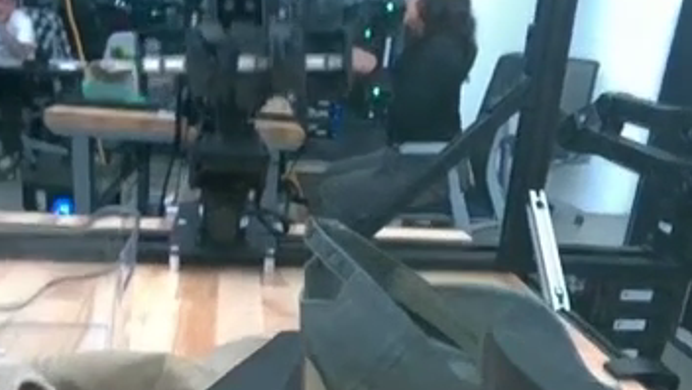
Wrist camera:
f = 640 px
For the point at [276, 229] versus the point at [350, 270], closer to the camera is the point at [350, 270].
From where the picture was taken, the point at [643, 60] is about 3622 millimetres away.
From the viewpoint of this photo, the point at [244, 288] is 694 millimetres away.
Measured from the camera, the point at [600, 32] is 3924 millimetres away.
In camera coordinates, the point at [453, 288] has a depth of 596 millimetres.
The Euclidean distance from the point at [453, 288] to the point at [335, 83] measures 222 millimetres.
